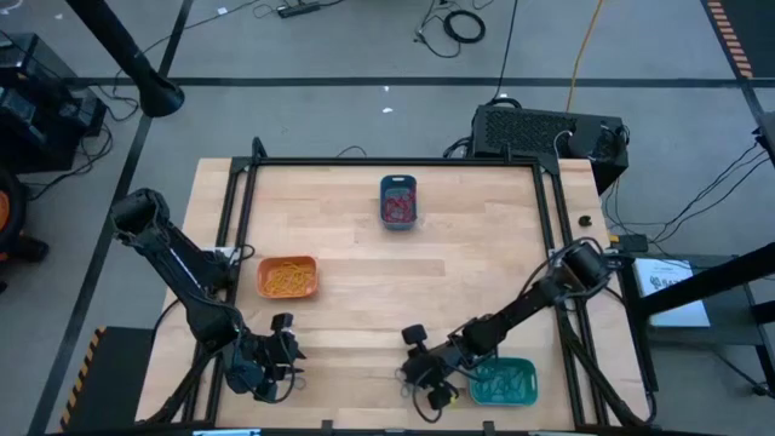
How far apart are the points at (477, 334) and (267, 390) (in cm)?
43.3
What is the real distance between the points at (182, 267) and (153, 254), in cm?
5.0
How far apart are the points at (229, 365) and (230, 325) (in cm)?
7.4
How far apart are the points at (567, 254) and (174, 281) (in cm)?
70.0
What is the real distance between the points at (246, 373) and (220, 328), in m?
0.094
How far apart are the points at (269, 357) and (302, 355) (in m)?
0.121
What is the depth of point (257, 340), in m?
0.776
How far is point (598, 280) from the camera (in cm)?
66.1
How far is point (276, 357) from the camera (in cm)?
76.0
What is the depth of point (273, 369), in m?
0.800
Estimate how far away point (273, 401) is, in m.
0.764
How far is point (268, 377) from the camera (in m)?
0.796
